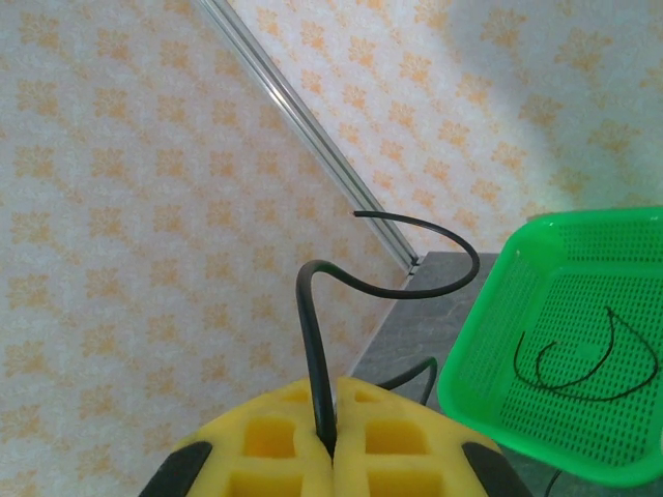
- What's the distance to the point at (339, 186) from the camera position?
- 901mm.
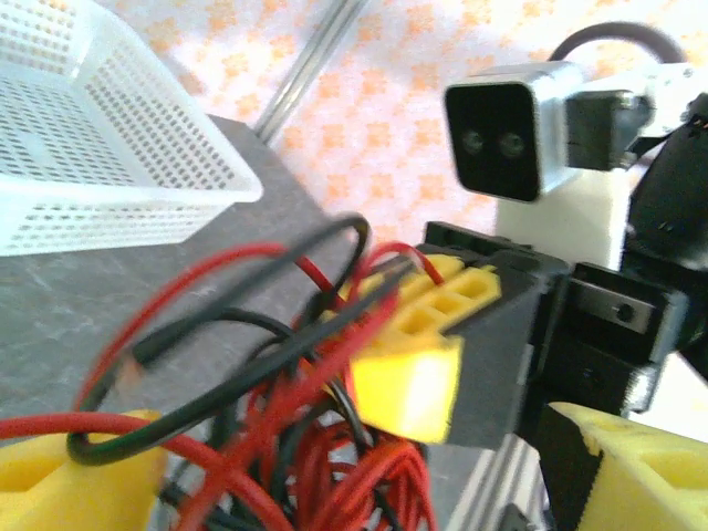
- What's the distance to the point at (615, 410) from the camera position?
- 132mm.
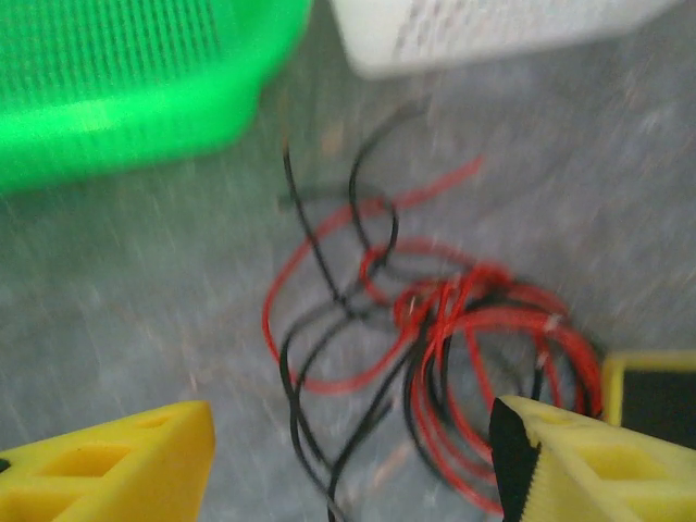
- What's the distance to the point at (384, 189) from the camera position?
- 248mm.
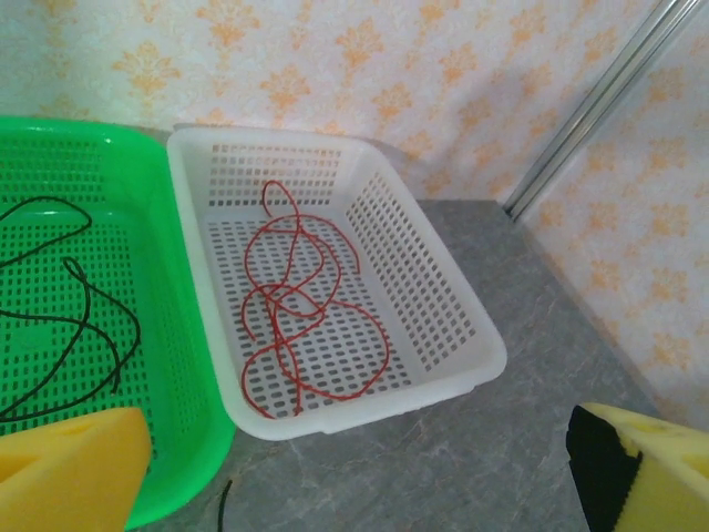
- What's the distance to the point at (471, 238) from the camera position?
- 697mm.
